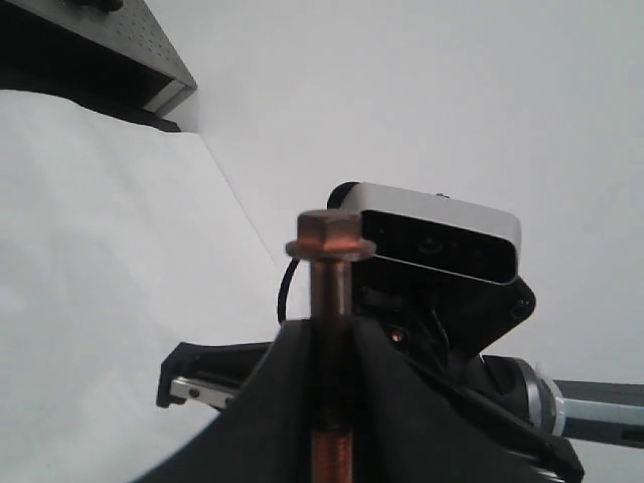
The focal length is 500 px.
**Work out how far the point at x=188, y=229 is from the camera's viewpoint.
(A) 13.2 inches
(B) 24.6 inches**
B

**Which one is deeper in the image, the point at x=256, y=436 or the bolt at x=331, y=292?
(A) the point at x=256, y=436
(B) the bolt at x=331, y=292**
B

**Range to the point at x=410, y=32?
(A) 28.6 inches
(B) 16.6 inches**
A

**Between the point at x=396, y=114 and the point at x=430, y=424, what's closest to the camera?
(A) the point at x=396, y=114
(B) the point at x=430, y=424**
B

